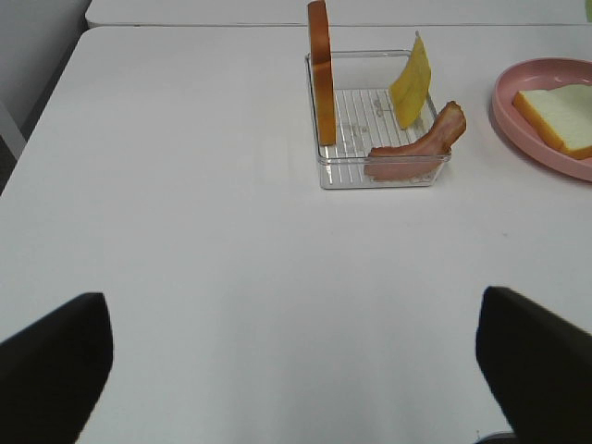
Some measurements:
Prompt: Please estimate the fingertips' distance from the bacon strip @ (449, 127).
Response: 37.9 centimeters.

